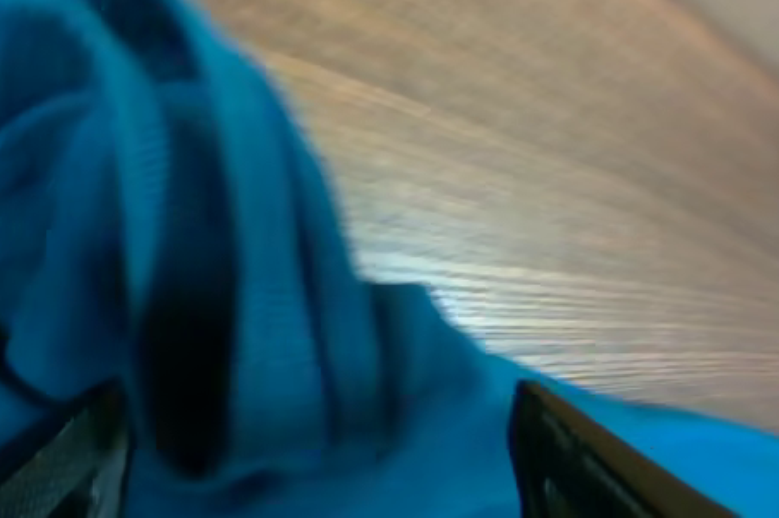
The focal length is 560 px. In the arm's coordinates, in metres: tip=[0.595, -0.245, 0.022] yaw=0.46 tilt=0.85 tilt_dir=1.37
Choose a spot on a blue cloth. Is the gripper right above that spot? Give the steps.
Blue cloth: at (55, 228)
Where the gripper would land: (246, 389)
Offset right in the image ≈ -0.042 m
Offset up in the image ≈ 0.028 m
Image right, in the arm's axes = (cos(yaw), sin(yaw)) = (cos(0.46), sin(0.46)) = (0.896, 0.444)
Image up, in the arm's axes = (-sin(yaw), cos(yaw)) = (-0.444, 0.896)
Move = offset right · image right + offset up · image up = -0.042 · (0.896, 0.444) + 0.028 · (-0.444, 0.896) = (-0.050, 0.006) m
Target = tip + move = (0.595, -0.245) + (-0.050, 0.006) = (0.545, -0.239) m
Length of the move = √((-0.050)² + 0.006²) = 0.050 m
Lined up (within 0.02 m)? 0.050 ≥ 0.02, so no
